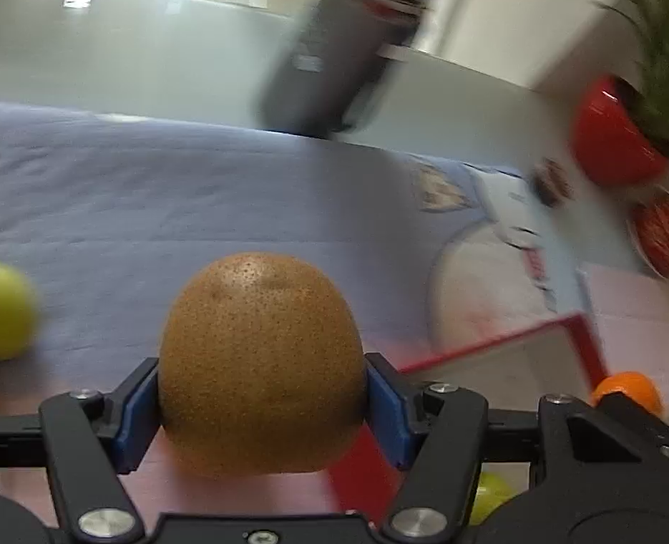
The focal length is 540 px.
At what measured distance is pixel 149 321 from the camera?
294 mm

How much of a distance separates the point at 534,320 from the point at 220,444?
0.387 m

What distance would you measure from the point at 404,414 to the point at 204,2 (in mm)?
500

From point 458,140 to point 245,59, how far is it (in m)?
0.242

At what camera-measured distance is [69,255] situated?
0.285 metres

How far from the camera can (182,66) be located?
0.425m

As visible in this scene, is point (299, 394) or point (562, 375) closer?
point (299, 394)

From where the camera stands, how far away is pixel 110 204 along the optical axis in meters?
0.309

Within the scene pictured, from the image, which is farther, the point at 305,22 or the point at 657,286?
the point at 657,286

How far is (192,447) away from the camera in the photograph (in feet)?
0.390

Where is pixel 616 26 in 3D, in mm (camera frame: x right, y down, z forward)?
(398, -321, 601)

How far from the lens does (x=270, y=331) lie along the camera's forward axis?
0.117 m

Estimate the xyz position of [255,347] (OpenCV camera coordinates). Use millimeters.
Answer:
(-17, 17, 115)

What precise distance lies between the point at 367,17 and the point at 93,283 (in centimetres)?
24.5

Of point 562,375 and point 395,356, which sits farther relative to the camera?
point 562,375

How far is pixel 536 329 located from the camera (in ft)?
1.204

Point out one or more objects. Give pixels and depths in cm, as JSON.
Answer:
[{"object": "cartoon-printed blue cloth", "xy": [132, 197], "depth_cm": 31.8}]

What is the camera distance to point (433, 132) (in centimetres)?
54.1
